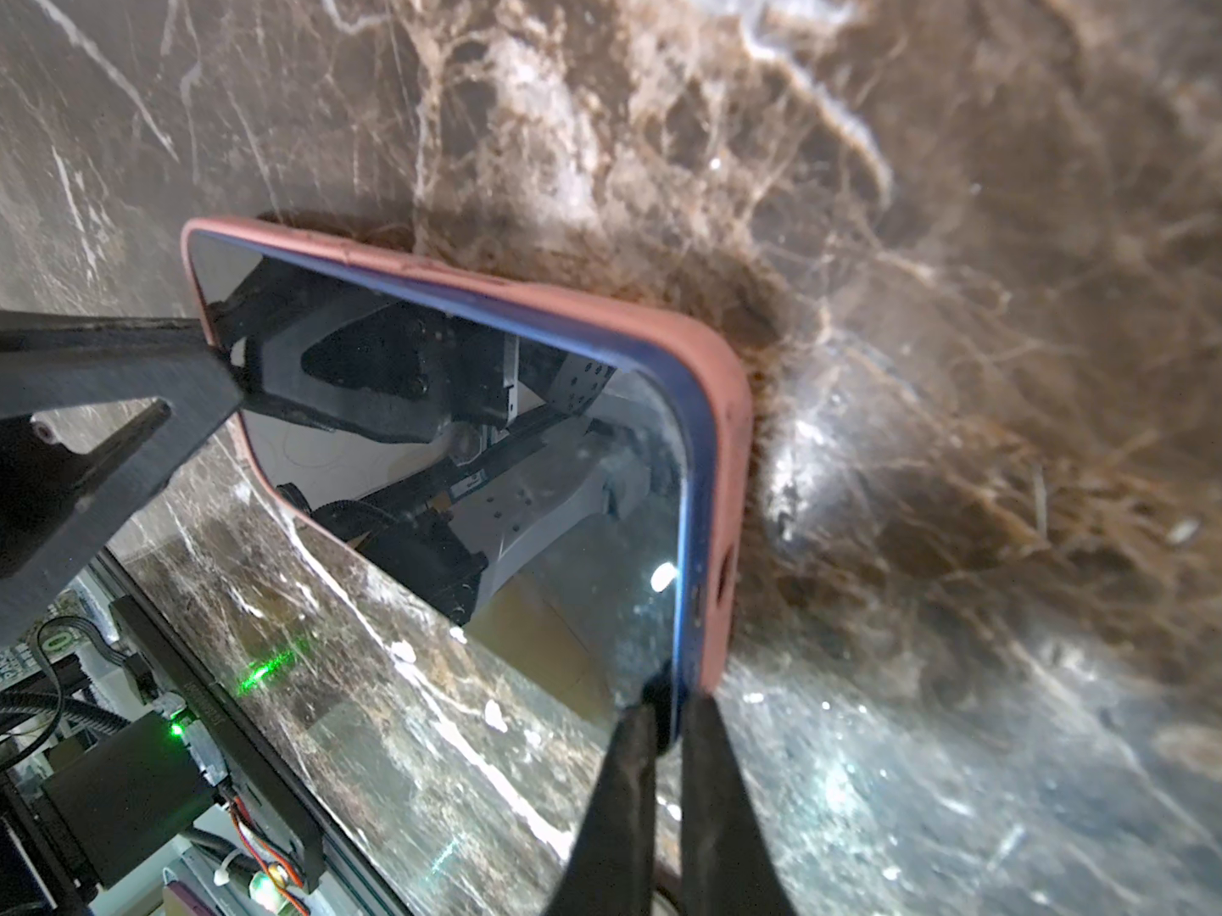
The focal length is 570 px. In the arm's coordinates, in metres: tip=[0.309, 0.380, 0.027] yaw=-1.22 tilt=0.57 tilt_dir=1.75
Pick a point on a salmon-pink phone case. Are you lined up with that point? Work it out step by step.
Salmon-pink phone case: pixel (666, 345)
Where the gripper would land: (710, 658)
Gap right in the picture ≈ -0.005 m
Gap up in the picture ≈ 0.059 m
Picture right, in the arm's axes = (cos(yaw), sin(yaw)) = (cos(-1.22), sin(-1.22)) = (0.344, -0.939)
Picture up, in the arm's axes = (-sin(yaw), cos(yaw)) = (0.939, 0.344)
Move = gap right * picture right + gap up * picture up = -0.005 * (0.344, -0.939) + 0.059 * (0.939, 0.344) = (0.054, 0.025) m
New position = tip + move = (0.309, 0.380) + (0.054, 0.025) = (0.363, 0.405) m
Length of the move = sqrt(0.054^2 + 0.025^2) = 0.060 m
Lined up (within 0.02 m)? 0.060 >= 0.02, so no
